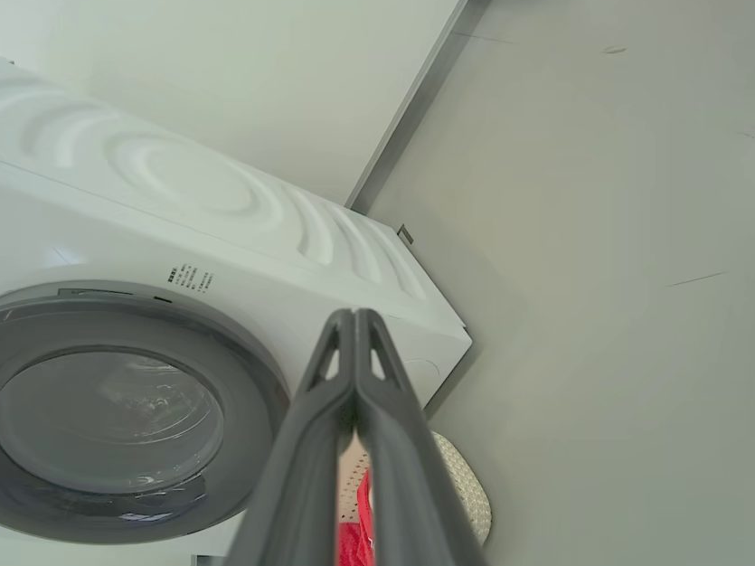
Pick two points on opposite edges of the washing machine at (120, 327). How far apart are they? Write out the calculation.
Actual size: about 69.3 cm
Edges: (102, 542), (139, 120)
Apparent size = sqrt((139 - 102)^2 + (542 - 120)^2) = 424 px
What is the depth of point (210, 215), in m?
0.587
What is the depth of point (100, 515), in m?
0.698
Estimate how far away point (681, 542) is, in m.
0.361
